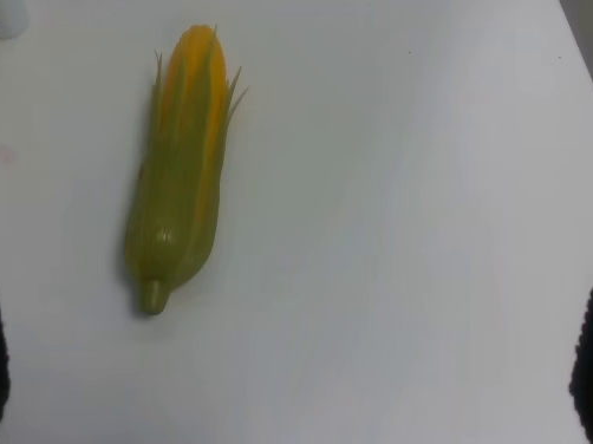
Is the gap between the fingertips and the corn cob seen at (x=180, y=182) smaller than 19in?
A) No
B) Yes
B
